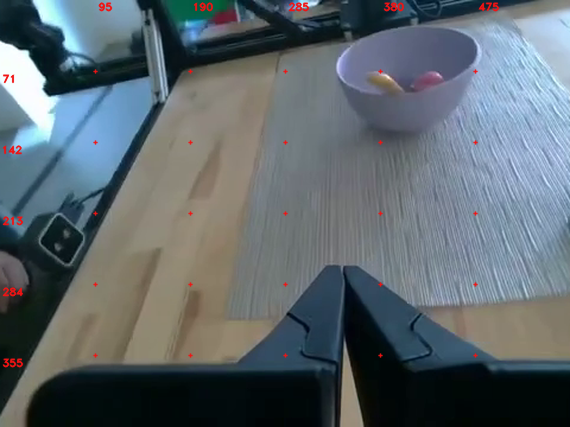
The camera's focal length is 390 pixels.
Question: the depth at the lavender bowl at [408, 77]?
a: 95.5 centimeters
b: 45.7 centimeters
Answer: b

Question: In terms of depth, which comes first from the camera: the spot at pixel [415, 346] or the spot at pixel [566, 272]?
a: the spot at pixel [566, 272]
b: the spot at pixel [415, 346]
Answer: b

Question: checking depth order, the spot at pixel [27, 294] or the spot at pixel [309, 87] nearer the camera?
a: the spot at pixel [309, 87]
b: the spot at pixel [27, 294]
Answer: b

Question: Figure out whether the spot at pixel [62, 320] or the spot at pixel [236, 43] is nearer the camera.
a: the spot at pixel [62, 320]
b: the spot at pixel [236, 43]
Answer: a

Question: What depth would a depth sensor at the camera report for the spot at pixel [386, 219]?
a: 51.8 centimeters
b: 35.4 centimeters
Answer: b

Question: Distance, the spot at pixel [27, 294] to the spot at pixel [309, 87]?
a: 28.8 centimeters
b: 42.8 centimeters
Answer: b

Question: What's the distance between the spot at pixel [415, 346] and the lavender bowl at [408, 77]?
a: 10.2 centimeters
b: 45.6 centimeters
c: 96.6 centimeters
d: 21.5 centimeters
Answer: b

